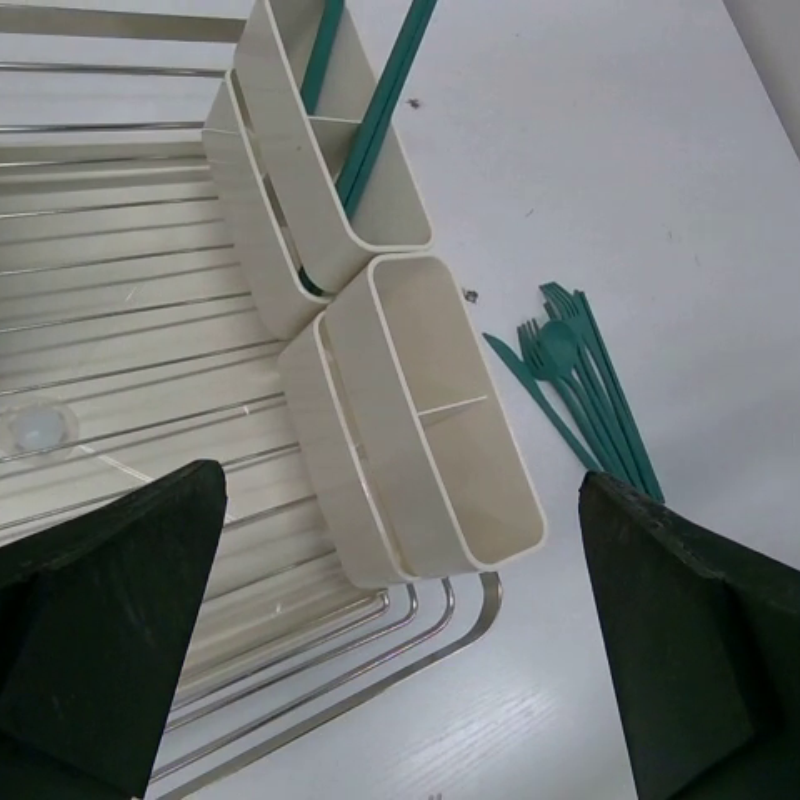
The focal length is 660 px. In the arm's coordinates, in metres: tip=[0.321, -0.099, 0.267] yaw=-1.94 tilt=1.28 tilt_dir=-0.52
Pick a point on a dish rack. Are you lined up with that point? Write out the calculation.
Dish rack: pixel (119, 265)
Spot straight below the gripper: (213, 579)
Gap right in the image ≈ -0.077 m
Gap up in the image ≈ 0.169 m
Image right, in the arm's axes = (cos(yaw), sin(yaw)) = (cos(-1.94), sin(-1.94)) = (-0.361, -0.933)
Image up, in the arm's axes = (-sin(yaw), cos(yaw)) = (0.933, -0.361)
Move = gap right * image right + gap up * image up = -0.077 * (-0.361, -0.933) + 0.169 * (0.933, -0.361) = (0.185, 0.011) m
New position = tip + move = (0.321, -0.099) + (0.185, 0.011) = (0.506, -0.088) m
Length of the move = sqrt(0.185^2 + 0.011^2) = 0.185 m
Lined up (within 0.02 m)? 0.185 >= 0.02, so no
